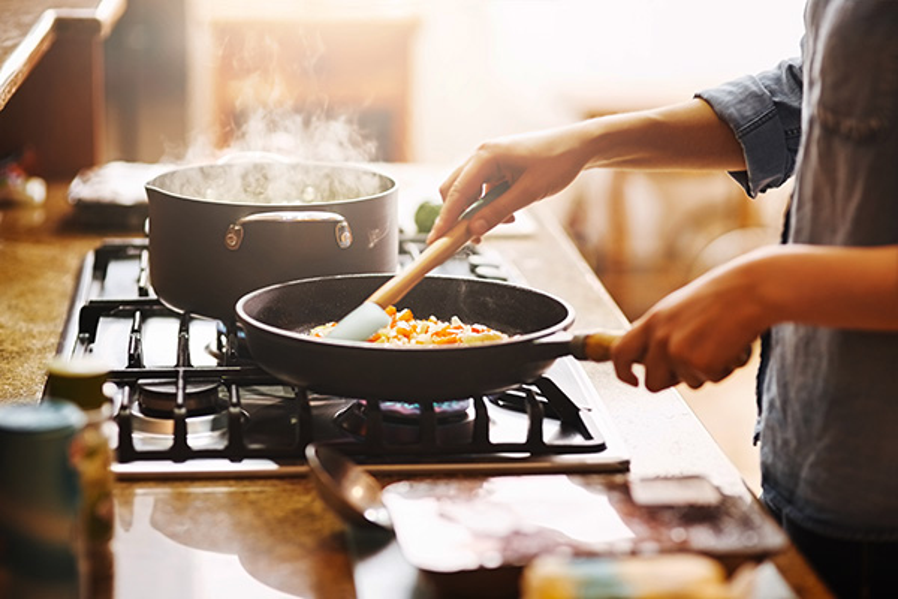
How far does the camera sit from the frying pan in meters? Just the number. -> 1.42
I'd like the distance from the camera to the cooking pot. Measure in meters. Just the number. -> 1.62
How much distance separates the camera from the surface at <93, 470> in meters? Just the number. -> 1.22
Give me the depth of the surface at <395, 385>. Measure in meters. Just the number. -> 1.44
Looking at this photo, what's the depth of the surface at <234, 216> in meters? Just the number. -> 1.62
Guess how far the surface at <101, 280> is from the lens. Measure in meters. Just the number. -> 2.02
